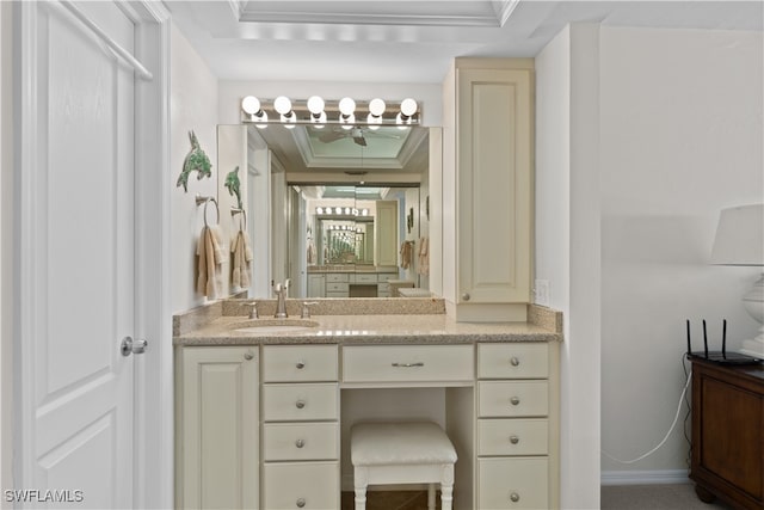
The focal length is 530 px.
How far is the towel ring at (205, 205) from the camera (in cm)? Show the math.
Edge pixels: (207, 195), (207, 225)
True size ~ 14.0 cm
Size in pixels = 225 - 195 = 30 px
Distance = focal length * true size / size in pixels = 530 * 14.0 / 30 = 247.3 cm
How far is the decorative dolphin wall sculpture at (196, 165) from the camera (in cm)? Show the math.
Edge pixels: (195, 132), (181, 188)
True size ~ 26.2 cm
Size in pixels = sqrt((195 - 181)**2 + (188 - 132)**2) = 58 px
Distance = focal length * true size / size in pixels = 530 * 26.2 / 58 = 239.4 cm
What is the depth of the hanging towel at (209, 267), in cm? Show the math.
Edge pixels: (210, 226), (209, 300)
True size ~ 34.1 cm
Size in pixels = sqrt((210 - 209)**2 + (300 - 226)**2) = 74 px
Distance = focal length * true size / size in pixels = 530 * 34.1 / 74 = 244.2 cm
